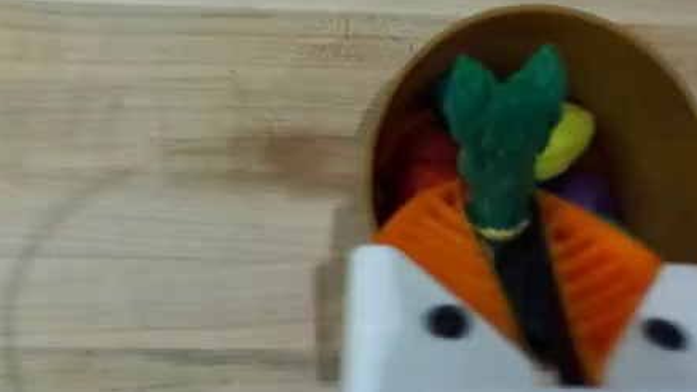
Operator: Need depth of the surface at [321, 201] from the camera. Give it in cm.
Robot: 31.5
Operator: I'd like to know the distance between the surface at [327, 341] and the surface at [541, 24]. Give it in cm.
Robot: 18.8
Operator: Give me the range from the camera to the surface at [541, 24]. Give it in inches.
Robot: 10.1
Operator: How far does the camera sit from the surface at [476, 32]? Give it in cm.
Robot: 26.1
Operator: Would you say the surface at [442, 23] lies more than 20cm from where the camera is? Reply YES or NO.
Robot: YES.
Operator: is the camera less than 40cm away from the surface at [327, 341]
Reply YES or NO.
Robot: YES.
